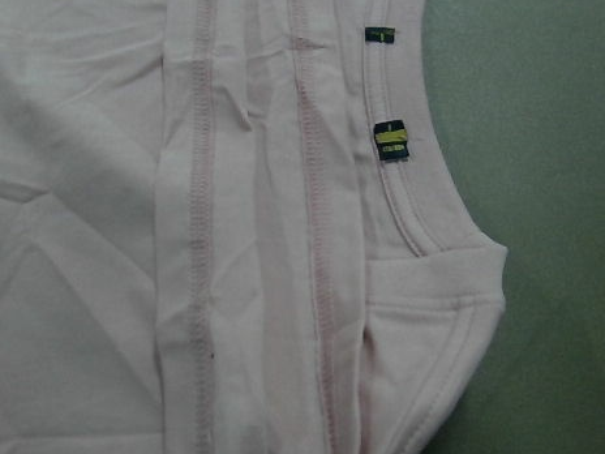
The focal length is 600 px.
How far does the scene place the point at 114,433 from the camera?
0.207m

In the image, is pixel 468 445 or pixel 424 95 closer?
pixel 468 445

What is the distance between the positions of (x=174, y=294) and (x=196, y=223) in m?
0.027

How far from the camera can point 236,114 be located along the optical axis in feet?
0.780

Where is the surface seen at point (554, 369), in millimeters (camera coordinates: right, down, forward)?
(87, 49, 208)

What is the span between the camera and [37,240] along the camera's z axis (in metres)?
0.228

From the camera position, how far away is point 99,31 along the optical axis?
0.258 m

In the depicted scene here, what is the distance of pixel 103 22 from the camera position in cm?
26.0

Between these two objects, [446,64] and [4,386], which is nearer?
[4,386]

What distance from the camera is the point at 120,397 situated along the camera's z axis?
0.210 metres

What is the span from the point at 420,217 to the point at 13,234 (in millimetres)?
154

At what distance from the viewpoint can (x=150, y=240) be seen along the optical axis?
22.5 cm

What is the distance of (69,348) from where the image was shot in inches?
8.50

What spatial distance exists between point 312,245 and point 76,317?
8.9 centimetres

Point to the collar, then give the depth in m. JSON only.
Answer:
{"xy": [406, 184], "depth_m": 0.227}

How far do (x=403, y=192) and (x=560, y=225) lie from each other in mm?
60

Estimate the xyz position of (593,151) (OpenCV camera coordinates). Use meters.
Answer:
(0.114, -0.029, 0.234)

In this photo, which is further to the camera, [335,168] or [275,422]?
[335,168]
